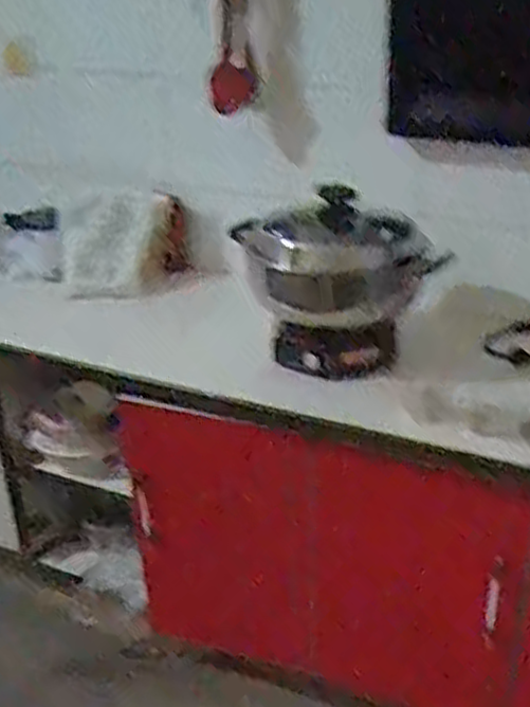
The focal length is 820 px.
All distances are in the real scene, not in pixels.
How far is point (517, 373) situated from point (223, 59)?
81.4 cm

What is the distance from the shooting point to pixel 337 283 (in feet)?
5.026

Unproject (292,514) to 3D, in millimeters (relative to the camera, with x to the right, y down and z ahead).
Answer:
(42, 250, 1250)

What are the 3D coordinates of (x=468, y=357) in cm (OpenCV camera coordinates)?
(39.5, 0.7, 156.9)

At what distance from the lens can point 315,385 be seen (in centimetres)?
160.1

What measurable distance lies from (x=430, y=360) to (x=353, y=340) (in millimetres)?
158

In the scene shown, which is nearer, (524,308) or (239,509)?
(239,509)

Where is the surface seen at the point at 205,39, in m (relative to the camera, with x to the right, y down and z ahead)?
(-0.108, -0.586, 1.611)

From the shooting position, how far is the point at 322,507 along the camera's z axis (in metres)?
1.246

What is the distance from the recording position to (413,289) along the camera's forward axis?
5.050ft

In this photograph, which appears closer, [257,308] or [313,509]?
[313,509]

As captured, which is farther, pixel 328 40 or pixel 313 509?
pixel 328 40

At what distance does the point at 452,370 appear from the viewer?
157.7cm

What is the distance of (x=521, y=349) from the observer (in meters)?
1.553

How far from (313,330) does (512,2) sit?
0.661 m

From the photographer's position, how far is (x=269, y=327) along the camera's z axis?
1564 millimetres

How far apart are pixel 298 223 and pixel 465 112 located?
39.1cm

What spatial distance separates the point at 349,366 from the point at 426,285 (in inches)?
8.43

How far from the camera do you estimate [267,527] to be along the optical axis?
1.250 metres

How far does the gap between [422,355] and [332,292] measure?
22.0cm

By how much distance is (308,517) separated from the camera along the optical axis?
1.250 m
